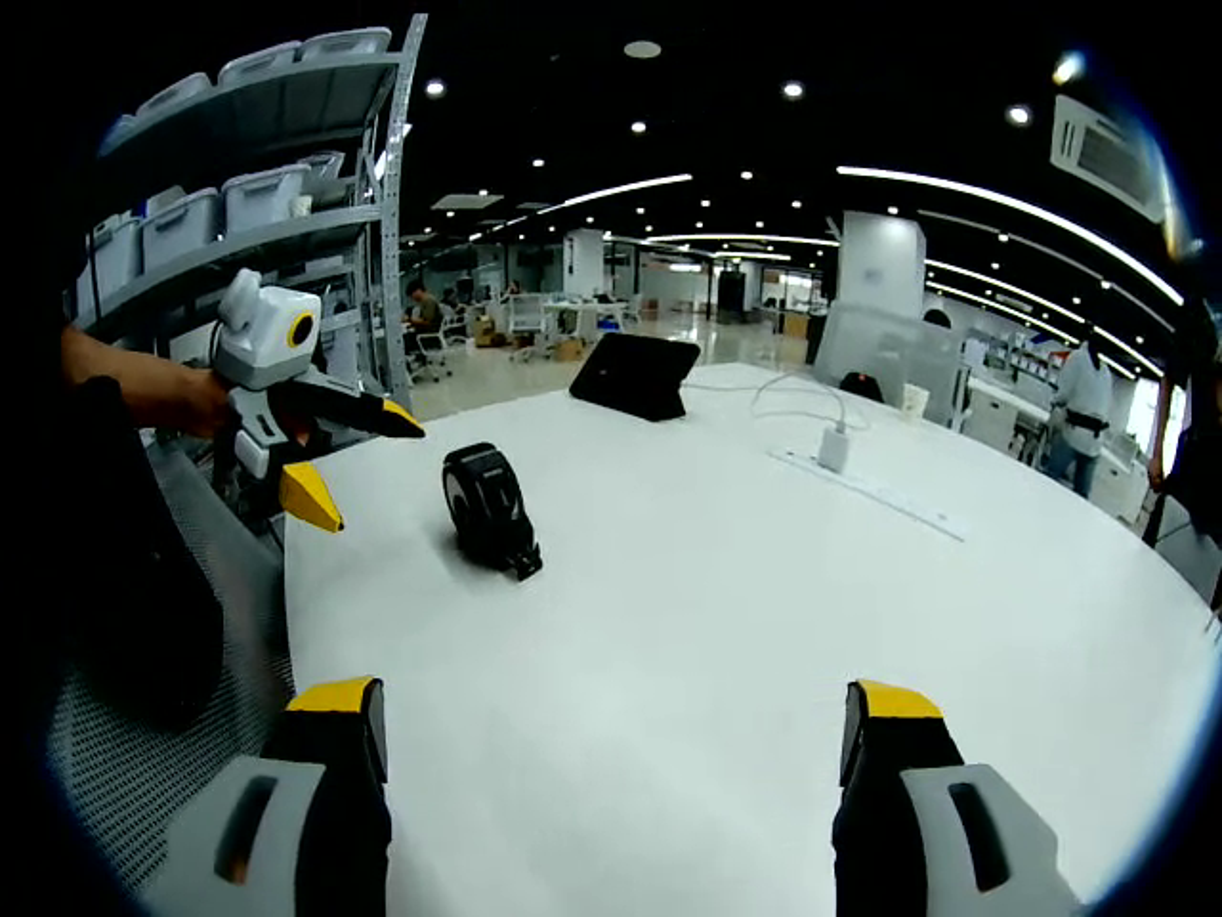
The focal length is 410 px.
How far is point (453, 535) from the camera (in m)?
0.346
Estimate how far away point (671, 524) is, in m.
0.367
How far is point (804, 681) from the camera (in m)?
0.214
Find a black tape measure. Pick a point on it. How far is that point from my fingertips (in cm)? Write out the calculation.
Where the fingertips would meet: pixel (627, 669), depth: about 12.5 cm
Black tape measure: pixel (485, 505), depth: about 29.1 cm
Forward = object depth - fingertip depth = 29.1 - 12.5 = 16.6 cm
Right of the fingertips: about -10.1 cm
Down from the fingertips: about -4.7 cm
Straight-line distance = sqrt(forward^2 + right^2 + down^2) = sqrt(16.6^2 + (-10.1)^2 + (-4.7)^2) = 20.0 cm
